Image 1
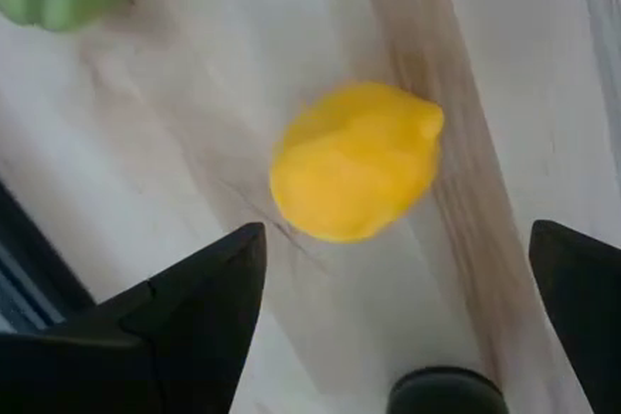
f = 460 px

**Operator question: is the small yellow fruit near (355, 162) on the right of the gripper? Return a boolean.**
False

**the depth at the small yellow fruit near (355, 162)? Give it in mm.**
Roughly 149 mm

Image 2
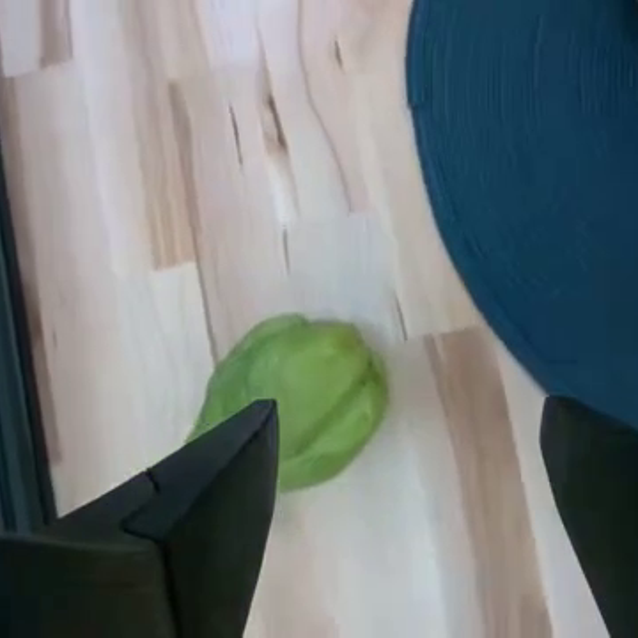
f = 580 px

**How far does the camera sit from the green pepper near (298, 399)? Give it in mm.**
Roughly 213 mm

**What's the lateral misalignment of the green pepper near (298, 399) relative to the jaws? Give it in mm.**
Left: 32 mm

